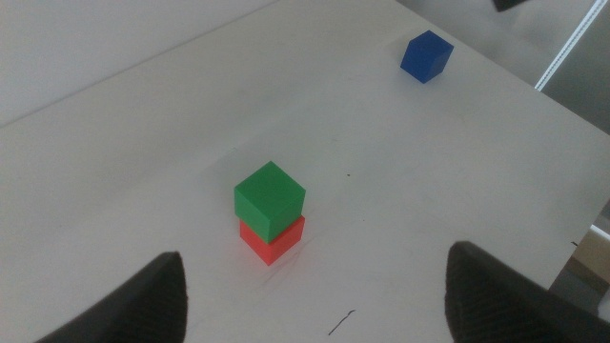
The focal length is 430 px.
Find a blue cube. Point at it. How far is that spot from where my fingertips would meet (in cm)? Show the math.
Where the fingertips would meet: pixel (323, 277), depth ≈ 11.9 cm
Blue cube: pixel (429, 49), depth ≈ 68.2 cm
Forward = object depth − fingertip depth = 68.2 − 11.9 = 56.3 cm
Right of the fingertips ≈ 18.5 cm
Down from the fingertips ≈ -22.5 cm
Straight-line distance = √(forward² + right² + down²) = √(56.3² + 18.5² + (-22.5)²) = 63.4 cm
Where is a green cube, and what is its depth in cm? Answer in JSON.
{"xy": [270, 194], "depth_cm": 40.8}
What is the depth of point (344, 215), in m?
0.542
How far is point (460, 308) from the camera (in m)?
0.108
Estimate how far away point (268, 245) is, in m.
0.449
